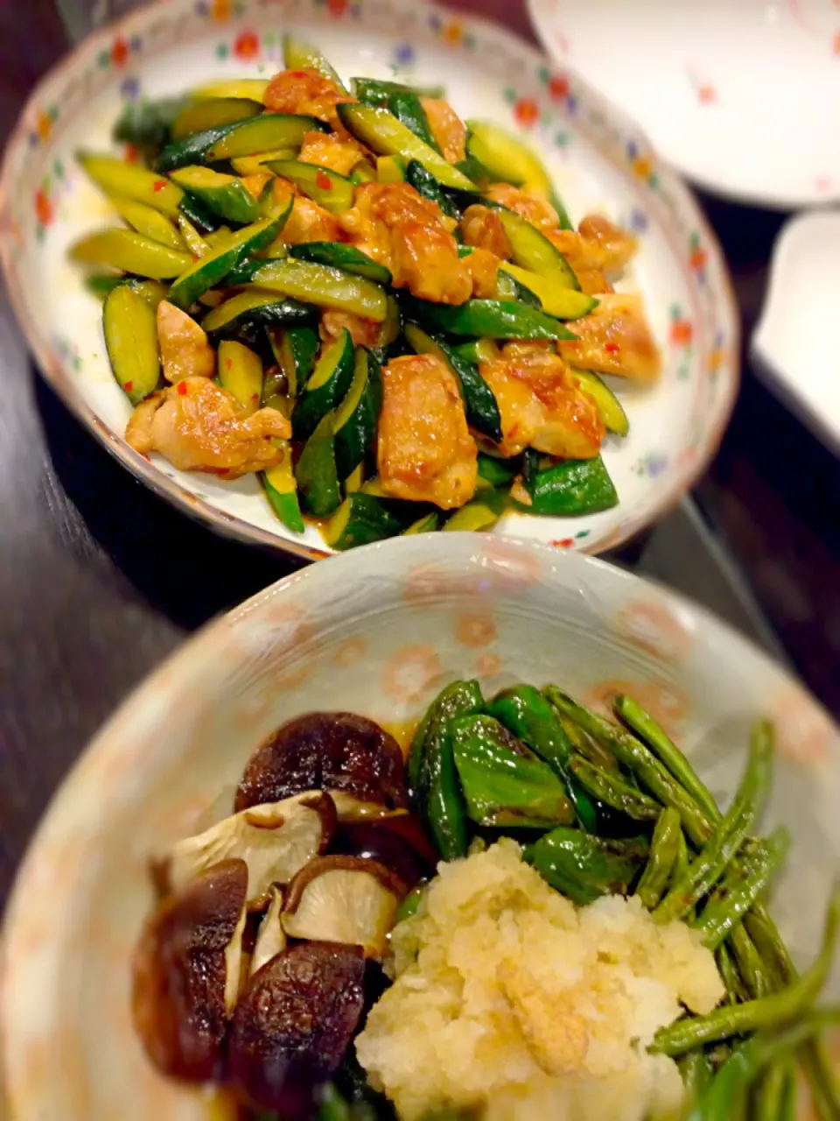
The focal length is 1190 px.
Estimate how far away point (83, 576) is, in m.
0.34
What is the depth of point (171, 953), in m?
0.28
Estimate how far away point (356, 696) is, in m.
0.33
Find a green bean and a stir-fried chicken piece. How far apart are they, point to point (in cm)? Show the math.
Green bean: pixel (724, 832), depth ≈ 31.4 cm
Stir-fried chicken piece: pixel (207, 429), depth ≈ 34.2 cm
Difference in the image plane ≈ 17.9 cm
Depth difference = 34.2 - 31.4 = 2.8 cm
Straight-line distance = sqrt(difference in the image plane^2 + depth difference^2) = sqrt(17.9^2 + 2.8^2) = 18.1 cm
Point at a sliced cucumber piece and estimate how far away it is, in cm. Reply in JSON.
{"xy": [486, 319], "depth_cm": 38.6}
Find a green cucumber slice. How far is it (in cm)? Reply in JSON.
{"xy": [398, 143], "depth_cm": 41.0}
